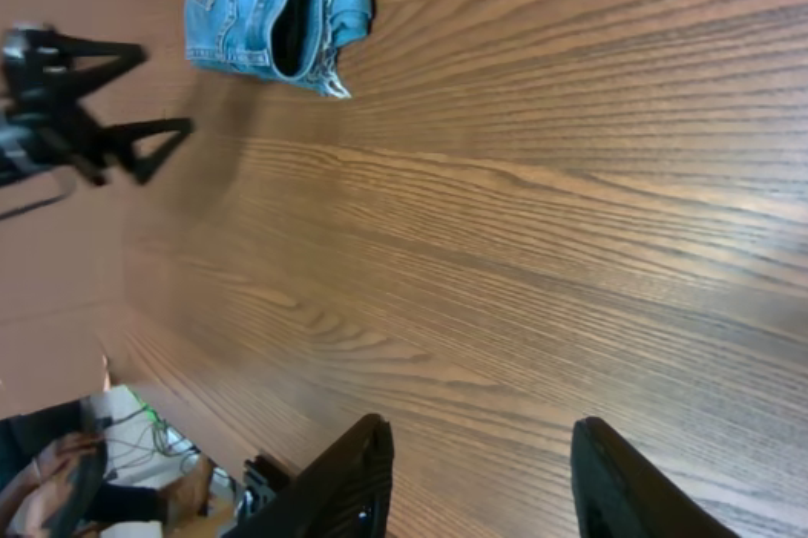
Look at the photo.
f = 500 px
| left or right from the fingertips to the jeans near [278, 23] | left |
| forward reach from fingertips to the jeans near [278, 23] | 39.0 centimeters |
